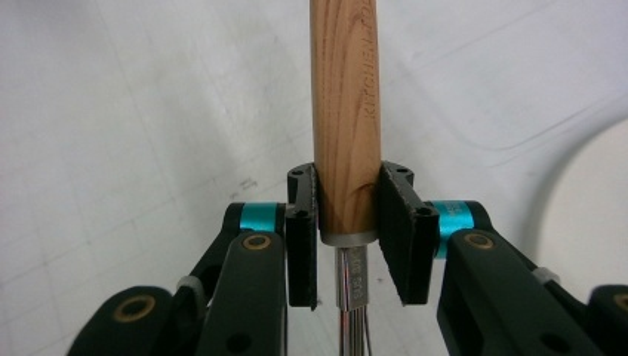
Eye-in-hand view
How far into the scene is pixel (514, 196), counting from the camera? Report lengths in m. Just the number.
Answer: 0.162
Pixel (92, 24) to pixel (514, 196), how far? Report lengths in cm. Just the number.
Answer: 28.1
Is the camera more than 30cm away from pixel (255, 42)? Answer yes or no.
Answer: no
